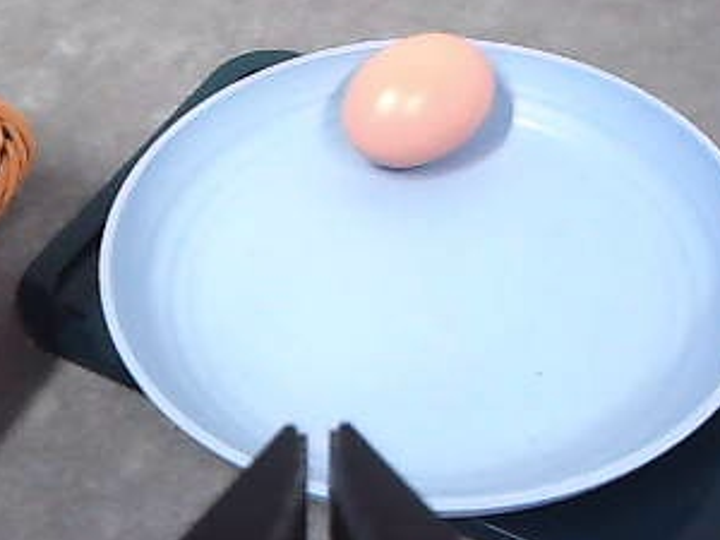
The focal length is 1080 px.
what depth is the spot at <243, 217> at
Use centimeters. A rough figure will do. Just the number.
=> 37
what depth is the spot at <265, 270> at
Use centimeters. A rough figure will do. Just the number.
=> 35
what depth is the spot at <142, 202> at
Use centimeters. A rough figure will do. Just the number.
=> 35
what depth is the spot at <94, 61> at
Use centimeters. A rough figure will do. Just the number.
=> 45
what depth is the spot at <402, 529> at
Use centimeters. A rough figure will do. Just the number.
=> 10
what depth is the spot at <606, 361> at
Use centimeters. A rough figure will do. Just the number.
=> 32
